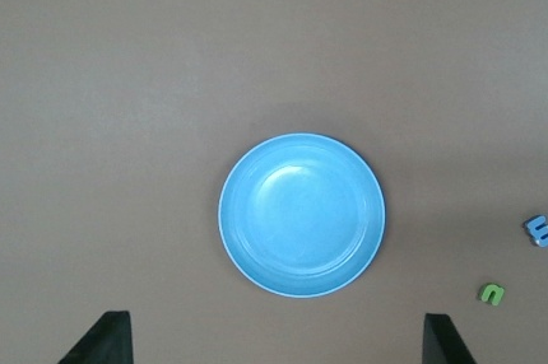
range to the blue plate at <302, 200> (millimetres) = 611
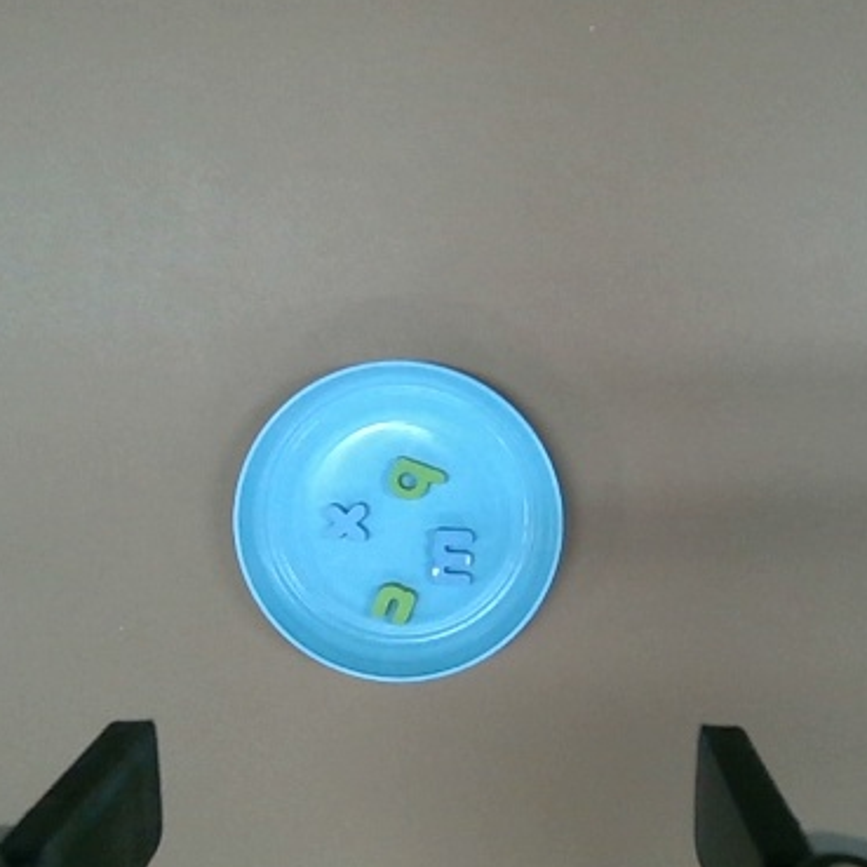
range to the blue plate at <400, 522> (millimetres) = 574
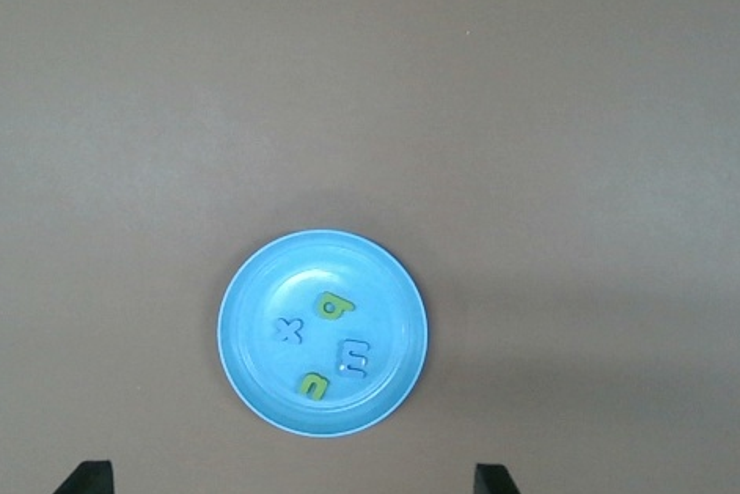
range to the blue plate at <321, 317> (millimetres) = 597
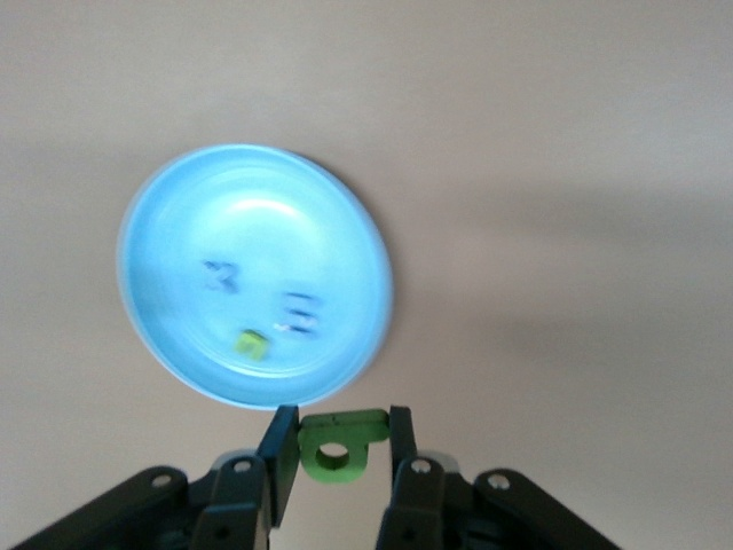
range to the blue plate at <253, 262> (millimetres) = 338
